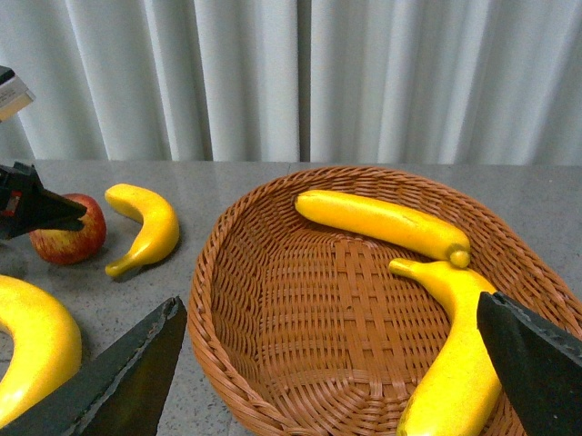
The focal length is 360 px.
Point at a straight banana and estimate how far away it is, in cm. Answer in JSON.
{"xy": [378, 222], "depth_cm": 36.9}
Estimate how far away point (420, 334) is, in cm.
28.4
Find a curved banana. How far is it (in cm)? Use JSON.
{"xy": [450, 381], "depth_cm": 20.7}
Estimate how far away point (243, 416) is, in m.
0.167
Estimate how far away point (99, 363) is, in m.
0.071
